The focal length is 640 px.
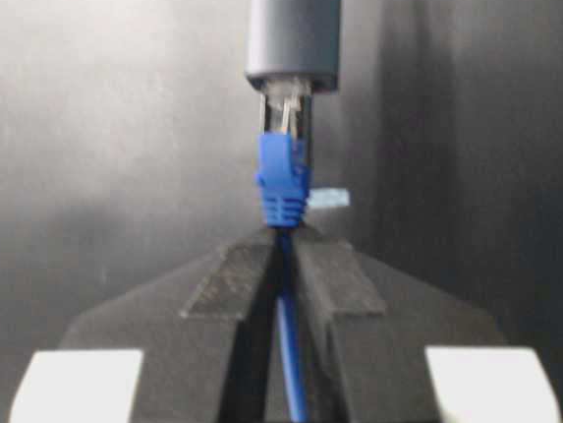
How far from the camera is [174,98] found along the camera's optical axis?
244 millimetres

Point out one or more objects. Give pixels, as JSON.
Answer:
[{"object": "LAN cable", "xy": [283, 181]}]

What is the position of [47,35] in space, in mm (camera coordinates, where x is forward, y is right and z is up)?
(257, -94, 71)

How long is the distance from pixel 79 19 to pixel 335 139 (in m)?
0.117

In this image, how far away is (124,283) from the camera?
228 millimetres

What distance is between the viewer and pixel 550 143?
224 mm

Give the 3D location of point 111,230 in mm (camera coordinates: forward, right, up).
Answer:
(234, -62, -7)

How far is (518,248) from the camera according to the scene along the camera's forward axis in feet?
0.710

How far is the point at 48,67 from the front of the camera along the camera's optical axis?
0.831ft

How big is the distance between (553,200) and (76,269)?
170 mm

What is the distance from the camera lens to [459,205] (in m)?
0.222

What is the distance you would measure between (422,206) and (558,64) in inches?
2.85

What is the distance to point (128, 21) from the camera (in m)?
0.254

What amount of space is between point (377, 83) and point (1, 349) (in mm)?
165

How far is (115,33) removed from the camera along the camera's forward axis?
0.832ft
